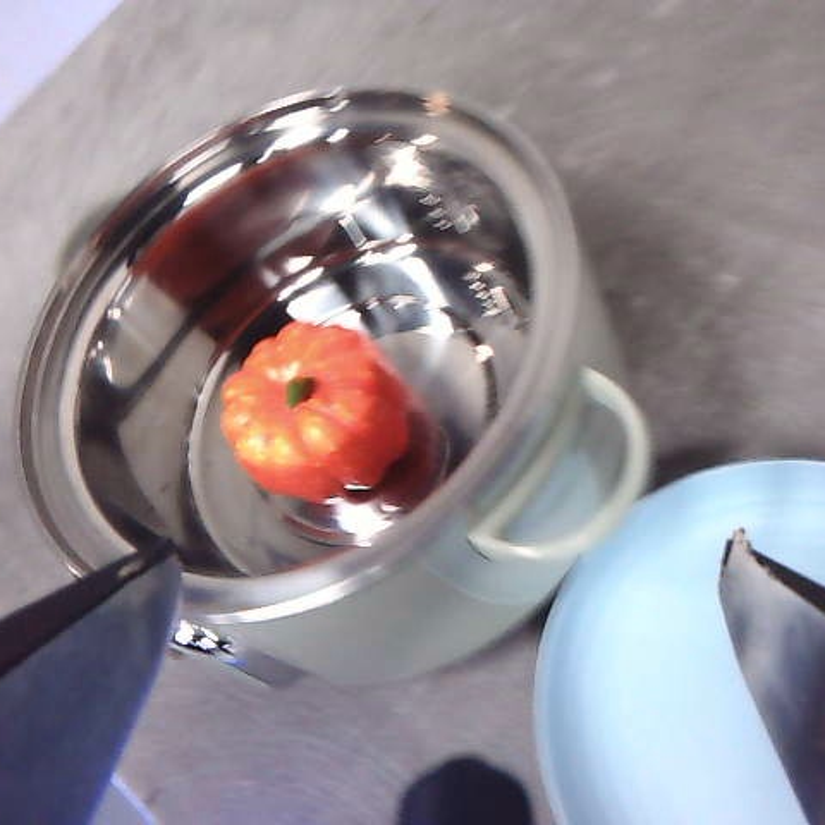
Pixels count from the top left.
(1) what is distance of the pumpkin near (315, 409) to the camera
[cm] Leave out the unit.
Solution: 31.6
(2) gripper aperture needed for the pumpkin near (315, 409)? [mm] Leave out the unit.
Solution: 73
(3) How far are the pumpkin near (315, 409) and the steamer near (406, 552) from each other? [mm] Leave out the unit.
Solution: 98
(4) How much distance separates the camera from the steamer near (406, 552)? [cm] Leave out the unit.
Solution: 23.9
